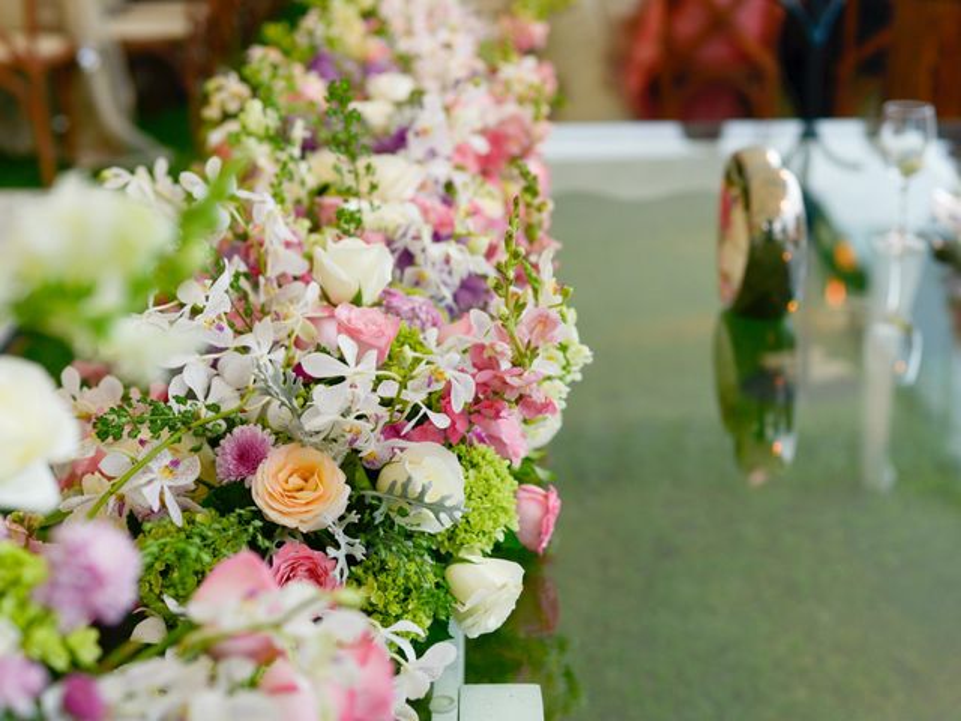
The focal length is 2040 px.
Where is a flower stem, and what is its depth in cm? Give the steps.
Position in the image: (158, 451)
Opposite edges: (87, 512), (251, 392)
Size in the image = √((251 - 87)² + (512 - 392)²) = 203 px
Physical size ≈ 13.2 cm
Distance from the camera = focal length × physical size / size in the image = 2040 × 13.2 / 203 = 132.7 cm
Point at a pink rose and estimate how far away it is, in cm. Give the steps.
Position in the image: (231, 592)
Opposite edges: (228, 558), (242, 655)
Size in the image = √((242 - 228)² + (655 - 558)²) = 98 px
Physical size ≈ 4.9 cm
Distance from the camera = focal length × physical size / size in the image = 2040 × 4.9 / 98 = 102.0 cm
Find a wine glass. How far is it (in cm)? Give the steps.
Position in the image: (906, 149)
Opposite edges: (898, 250), (909, 101)
Size in the image = √((909 - 898)² + (250 - 101)²) = 149 px
Physical size ≈ 19.1 cm
Distance from the camera = focal length × physical size / size in the image = 2040 × 19.1 / 149 = 261.5 cm
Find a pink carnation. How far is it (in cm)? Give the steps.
Position in the image: (90, 574)
Opposite edges: (78, 625), (102, 521)
Size in the image = √((102 - 78)² + (625 - 521)²) = 107 px
Physical size ≈ 4.8 cm
Distance from the camera = focal length × physical size / size in the image = 2040 × 4.8 / 107 = 91.5 cm
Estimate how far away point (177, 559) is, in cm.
130.7
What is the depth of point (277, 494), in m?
1.342
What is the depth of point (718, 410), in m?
2.109
